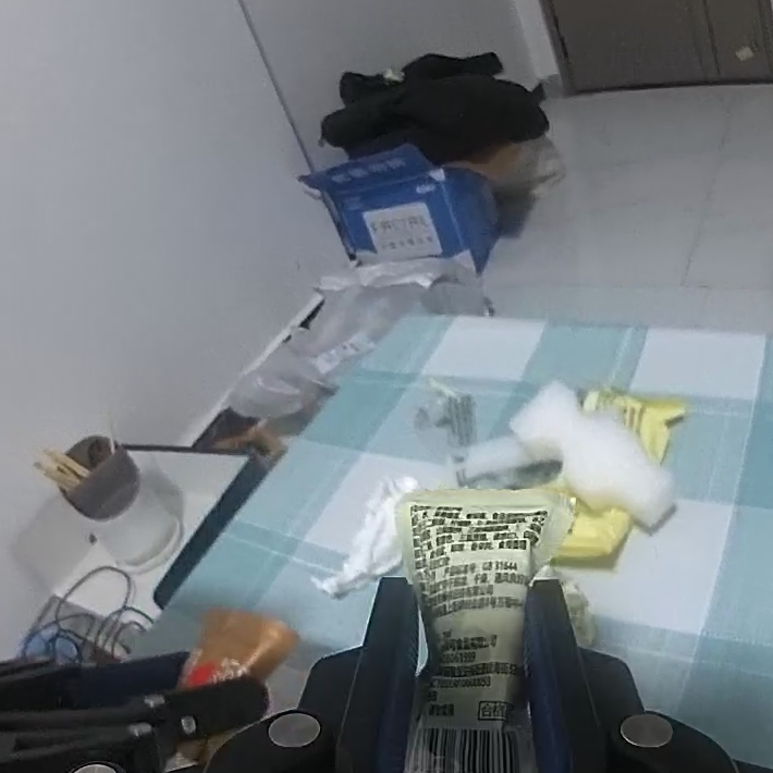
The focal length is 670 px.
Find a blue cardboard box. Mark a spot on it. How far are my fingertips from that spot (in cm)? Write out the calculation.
Where the fingertips would meet: pixel (477, 609), depth ≈ 12.9 cm
Blue cardboard box: pixel (396, 208), depth ≈ 131.6 cm
Ahead = object depth - fingertip depth = 131.6 - 12.9 = 118.7 cm
Right of the fingertips ≈ -15.3 cm
Down from the fingertips ≈ -47.6 cm
Distance = sqrt(ahead^2 + right^2 + down^2) = sqrt(118.7^2 + (-15.3)^2 + (-47.6)^2) = 128.8 cm
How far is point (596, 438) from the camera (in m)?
0.298
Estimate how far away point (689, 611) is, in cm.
26.2
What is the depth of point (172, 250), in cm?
103.3
